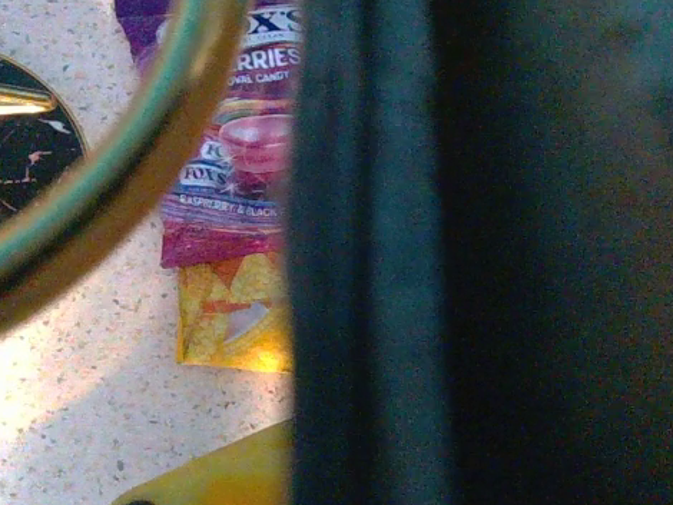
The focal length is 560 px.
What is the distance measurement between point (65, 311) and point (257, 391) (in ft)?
0.371

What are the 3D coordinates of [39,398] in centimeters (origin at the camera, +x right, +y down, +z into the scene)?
(-15.4, 7.6, 28.9)

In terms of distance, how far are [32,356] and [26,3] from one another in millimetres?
197

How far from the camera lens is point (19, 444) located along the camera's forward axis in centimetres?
28.4

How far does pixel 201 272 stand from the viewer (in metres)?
0.305

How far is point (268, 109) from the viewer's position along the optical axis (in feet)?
0.981

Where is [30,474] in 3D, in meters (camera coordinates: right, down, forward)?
(-0.156, 0.113, 0.284)

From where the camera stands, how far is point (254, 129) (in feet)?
0.976

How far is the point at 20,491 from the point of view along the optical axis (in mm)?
282

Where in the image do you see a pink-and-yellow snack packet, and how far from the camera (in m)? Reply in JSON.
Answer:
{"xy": [232, 169], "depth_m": 0.295}

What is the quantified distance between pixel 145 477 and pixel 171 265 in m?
0.115

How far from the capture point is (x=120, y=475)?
296 millimetres

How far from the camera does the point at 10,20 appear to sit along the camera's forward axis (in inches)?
12.04

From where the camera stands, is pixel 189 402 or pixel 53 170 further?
pixel 189 402

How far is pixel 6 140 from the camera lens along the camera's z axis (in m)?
0.279

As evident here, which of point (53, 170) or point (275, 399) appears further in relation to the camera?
point (275, 399)

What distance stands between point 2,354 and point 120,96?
0.504 feet

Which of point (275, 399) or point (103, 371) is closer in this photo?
point (103, 371)
